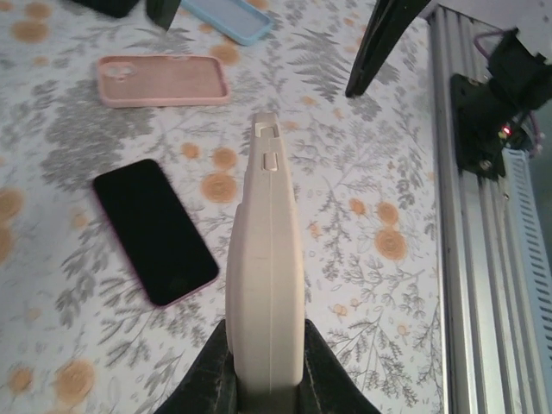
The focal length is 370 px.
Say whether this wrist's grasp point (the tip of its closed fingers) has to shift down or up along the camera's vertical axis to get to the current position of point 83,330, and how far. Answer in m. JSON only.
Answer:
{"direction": "down", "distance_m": 0.068}

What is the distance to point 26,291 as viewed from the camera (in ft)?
0.98

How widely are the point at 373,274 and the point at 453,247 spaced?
0.12 m

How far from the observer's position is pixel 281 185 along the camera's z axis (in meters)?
0.08

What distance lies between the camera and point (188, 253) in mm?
349

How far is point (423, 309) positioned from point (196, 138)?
31.1 centimetres

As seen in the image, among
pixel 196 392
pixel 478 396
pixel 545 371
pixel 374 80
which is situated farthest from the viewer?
pixel 374 80

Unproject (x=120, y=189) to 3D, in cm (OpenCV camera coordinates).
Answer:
(-15.3, -1.7, 35.8)

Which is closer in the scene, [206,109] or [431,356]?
[431,356]

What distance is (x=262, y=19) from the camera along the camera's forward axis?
0.56 metres

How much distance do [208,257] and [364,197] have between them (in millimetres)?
205

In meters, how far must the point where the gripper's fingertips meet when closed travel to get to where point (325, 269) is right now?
0.30

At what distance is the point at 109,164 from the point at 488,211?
0.47 m

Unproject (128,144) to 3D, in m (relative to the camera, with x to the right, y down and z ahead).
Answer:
(-0.159, -0.068, 0.396)

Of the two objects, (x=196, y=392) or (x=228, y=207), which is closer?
(x=196, y=392)

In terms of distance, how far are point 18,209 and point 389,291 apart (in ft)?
1.22

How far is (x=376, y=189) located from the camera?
0.47 metres

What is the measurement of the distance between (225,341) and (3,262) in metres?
0.32

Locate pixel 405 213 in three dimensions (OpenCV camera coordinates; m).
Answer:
(0.156, 0.008, 0.459)

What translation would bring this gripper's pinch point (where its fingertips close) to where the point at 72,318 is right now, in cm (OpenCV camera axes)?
(-16.7, 5.8, 20.5)

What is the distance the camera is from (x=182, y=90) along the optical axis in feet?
1.48

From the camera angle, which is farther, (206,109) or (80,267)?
(206,109)

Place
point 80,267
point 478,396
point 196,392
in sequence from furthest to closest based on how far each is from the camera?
point 478,396 > point 80,267 > point 196,392

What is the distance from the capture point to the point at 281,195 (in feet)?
0.26

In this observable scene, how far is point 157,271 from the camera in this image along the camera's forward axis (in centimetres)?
33.2

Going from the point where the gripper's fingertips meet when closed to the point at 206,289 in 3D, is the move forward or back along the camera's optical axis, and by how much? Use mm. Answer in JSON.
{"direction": "forward", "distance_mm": 249}

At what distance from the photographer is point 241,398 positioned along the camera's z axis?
0.227ft
